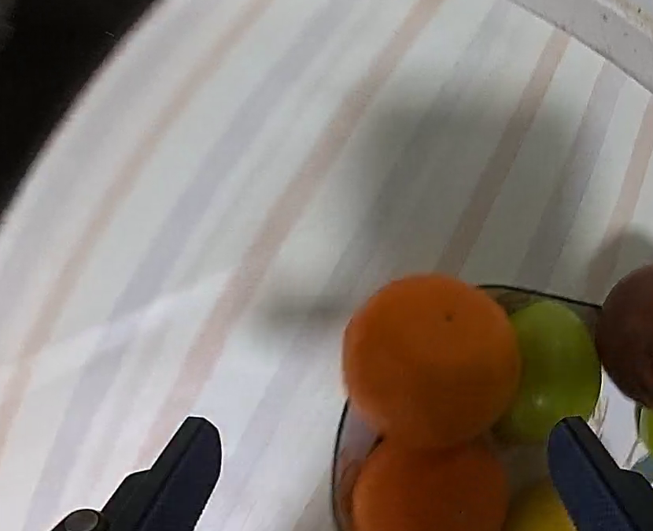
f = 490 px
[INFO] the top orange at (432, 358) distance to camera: 14.2 centimetres
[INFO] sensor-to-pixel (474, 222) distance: 23.1 centimetres
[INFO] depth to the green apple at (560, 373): 16.3 centimetres
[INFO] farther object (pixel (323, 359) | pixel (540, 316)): pixel (323, 359)
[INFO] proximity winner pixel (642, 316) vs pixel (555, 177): pixel (642, 316)
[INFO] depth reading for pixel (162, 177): 23.2 centimetres
